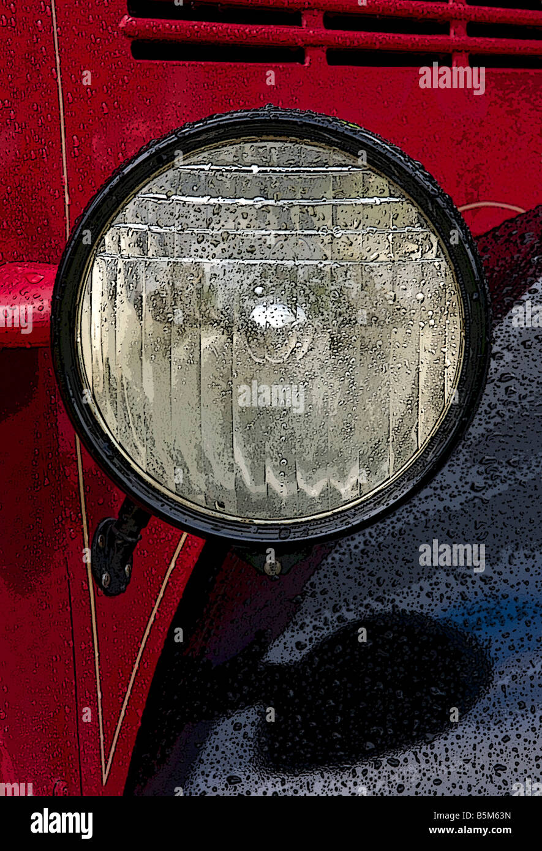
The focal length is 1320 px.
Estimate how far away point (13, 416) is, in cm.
70.9
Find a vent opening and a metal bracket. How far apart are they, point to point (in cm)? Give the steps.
Vent opening: at (215, 52), depth ≈ 72.0 cm
Metal bracket: at (117, 548), depth ≈ 67.1 cm
Difference in the image plane ≈ 27.1 cm
Depth difference = 72.0 − 67.1 = 4.9 cm
Total distance = √(difference in the image plane² + depth difference²) = √(27.1² + 4.9²) = 27.5 cm
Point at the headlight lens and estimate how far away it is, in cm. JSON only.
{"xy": [274, 329], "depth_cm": 58.0}
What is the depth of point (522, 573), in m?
0.696
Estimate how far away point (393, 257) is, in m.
0.585
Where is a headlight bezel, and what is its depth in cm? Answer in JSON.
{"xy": [255, 131], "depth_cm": 57.4}
